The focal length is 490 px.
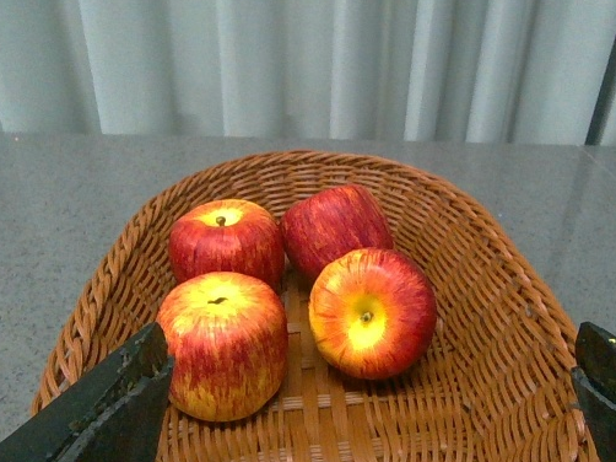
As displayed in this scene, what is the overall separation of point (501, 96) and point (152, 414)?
2.047 feet

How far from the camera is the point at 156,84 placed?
2.089 feet

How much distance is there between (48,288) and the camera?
0.36 meters

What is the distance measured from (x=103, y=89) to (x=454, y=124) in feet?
1.51

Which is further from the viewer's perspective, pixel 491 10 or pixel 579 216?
pixel 491 10

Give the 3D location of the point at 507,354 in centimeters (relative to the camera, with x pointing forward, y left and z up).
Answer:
(25.3, -10.4, -6.4)

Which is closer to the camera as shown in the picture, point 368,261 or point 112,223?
point 368,261

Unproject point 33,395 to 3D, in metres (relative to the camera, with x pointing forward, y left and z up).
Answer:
(0.280, 0.155, -0.093)

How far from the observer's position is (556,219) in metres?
0.46

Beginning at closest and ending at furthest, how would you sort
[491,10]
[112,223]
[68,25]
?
[112,223], [491,10], [68,25]

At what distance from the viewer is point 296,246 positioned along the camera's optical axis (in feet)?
1.01

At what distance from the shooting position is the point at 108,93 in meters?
0.63

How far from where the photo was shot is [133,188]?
510 mm

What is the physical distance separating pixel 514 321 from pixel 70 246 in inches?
13.72

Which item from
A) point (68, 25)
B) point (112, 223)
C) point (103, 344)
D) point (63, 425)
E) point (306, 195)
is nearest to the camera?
point (63, 425)

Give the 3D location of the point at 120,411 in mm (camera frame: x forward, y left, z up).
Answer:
(80, 30, -29)

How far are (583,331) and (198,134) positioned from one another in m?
0.64

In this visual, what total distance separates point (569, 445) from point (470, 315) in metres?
0.12

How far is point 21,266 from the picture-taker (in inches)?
15.35

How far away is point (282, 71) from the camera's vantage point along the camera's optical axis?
635 mm

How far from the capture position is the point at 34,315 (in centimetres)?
33.9

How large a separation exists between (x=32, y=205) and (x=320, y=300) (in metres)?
0.36

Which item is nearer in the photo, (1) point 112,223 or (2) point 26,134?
(1) point 112,223
